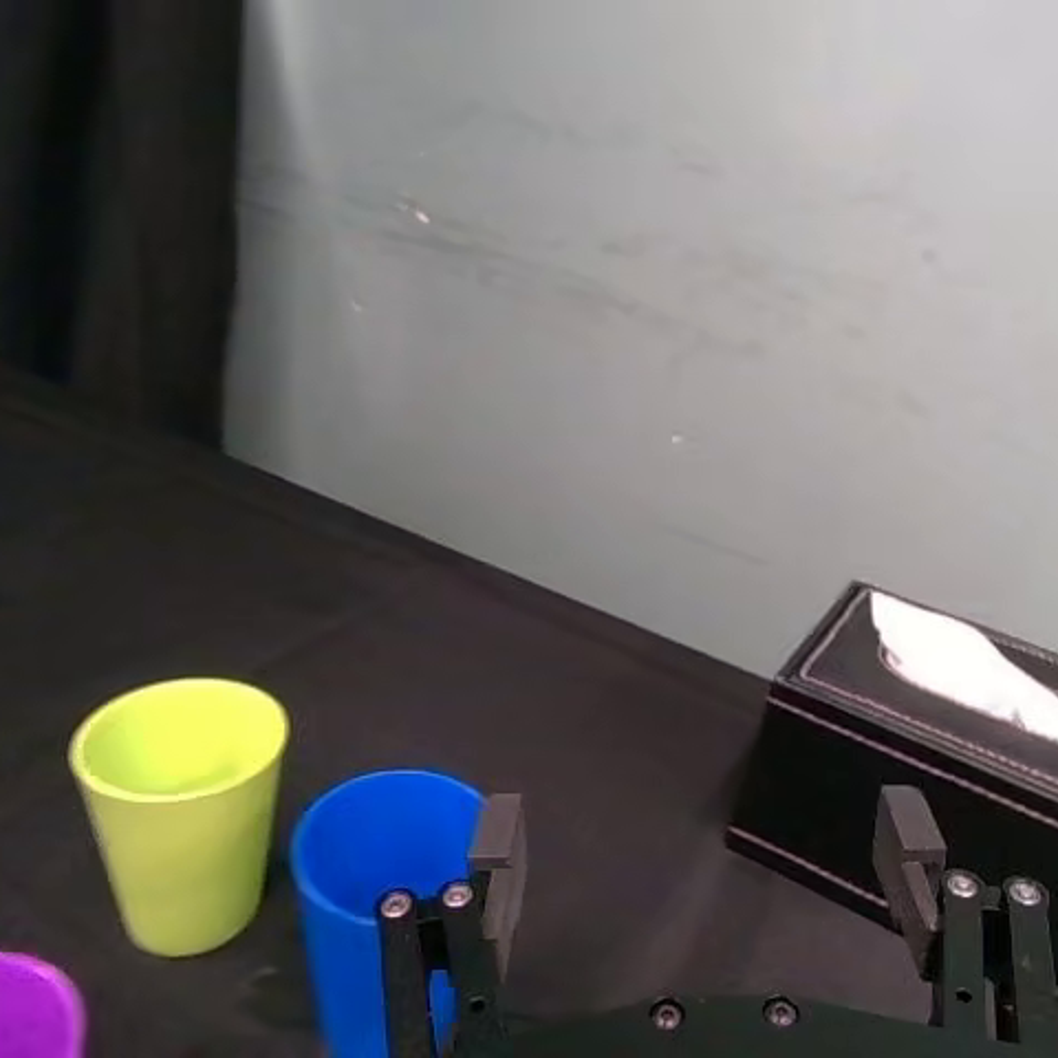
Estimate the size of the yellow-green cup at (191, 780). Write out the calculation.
Physical span ≈ 9.3 cm
Edges: (159, 684), (241, 929)
Span in pixels = √((241 − 159)² + (929 − 684)²) = 258 px
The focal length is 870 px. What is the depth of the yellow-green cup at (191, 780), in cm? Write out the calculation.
Depth = focal length × physical span ÷ span in pixels = 870 × 9.3 ÷ 258 = 31.4 cm
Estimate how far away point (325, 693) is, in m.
0.452
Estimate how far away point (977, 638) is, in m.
0.385
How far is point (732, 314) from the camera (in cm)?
74.6
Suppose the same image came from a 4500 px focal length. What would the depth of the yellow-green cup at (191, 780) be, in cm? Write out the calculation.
Depth = focal length × physical span ÷ span in pixels = 4500 × 9.3 ÷ 258 = 162.2 cm
